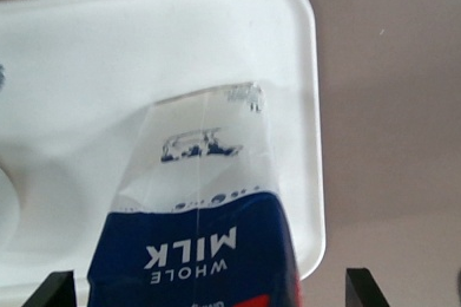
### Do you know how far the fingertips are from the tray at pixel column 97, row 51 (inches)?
Something like 6.2 inches.

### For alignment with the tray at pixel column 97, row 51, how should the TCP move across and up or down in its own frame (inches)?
Move 2.8 inches left and 3.2 inches up.

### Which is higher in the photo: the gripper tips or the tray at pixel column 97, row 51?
The tray at pixel column 97, row 51 is higher in the photo.

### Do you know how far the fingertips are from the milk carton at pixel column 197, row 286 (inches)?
Something like 1.2 inches.

